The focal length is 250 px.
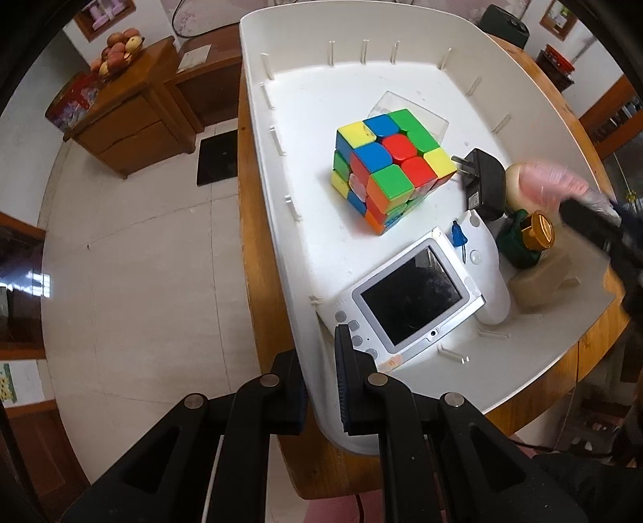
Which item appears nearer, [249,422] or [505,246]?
[249,422]

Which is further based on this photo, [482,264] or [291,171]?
[291,171]

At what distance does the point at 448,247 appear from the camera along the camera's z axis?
0.133 meters

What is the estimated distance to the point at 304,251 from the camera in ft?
0.561

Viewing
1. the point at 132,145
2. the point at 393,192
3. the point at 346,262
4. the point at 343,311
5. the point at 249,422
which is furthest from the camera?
the point at 132,145

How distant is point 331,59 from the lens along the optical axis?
200mm

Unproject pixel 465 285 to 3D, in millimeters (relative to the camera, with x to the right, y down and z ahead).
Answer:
(86, 10, 130)

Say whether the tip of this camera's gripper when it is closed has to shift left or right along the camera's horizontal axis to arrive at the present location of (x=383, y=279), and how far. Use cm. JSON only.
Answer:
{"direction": "right", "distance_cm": 3.6}

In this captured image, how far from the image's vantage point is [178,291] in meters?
0.824

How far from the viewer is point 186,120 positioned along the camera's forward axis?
0.824 metres

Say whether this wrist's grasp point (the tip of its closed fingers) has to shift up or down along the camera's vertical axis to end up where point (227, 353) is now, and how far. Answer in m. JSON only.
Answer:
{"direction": "down", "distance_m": 0.261}

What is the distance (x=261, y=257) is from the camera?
0.571ft

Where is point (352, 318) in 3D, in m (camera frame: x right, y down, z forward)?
(0.017, 0.029, 0.142)

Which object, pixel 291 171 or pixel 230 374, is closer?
pixel 291 171

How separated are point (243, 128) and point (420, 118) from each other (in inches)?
6.68

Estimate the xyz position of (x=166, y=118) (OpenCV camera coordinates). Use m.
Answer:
(-0.614, -0.590, 0.693)

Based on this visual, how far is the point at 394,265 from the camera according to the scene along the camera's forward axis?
13.9 centimetres

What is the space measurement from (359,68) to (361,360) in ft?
0.947

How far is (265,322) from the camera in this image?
16.6 cm

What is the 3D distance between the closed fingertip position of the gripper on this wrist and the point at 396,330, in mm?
44

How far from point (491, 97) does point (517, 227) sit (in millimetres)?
160

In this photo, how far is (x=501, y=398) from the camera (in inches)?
3.22

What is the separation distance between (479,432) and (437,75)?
0.344 m

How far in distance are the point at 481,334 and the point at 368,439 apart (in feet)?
0.417

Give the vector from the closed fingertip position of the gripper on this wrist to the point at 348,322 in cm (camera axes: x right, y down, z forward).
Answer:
(1.6, -0.4, 1.2)

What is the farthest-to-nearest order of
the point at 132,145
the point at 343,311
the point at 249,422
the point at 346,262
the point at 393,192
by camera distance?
the point at 132,145, the point at 346,262, the point at 343,311, the point at 393,192, the point at 249,422

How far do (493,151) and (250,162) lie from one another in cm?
24.3
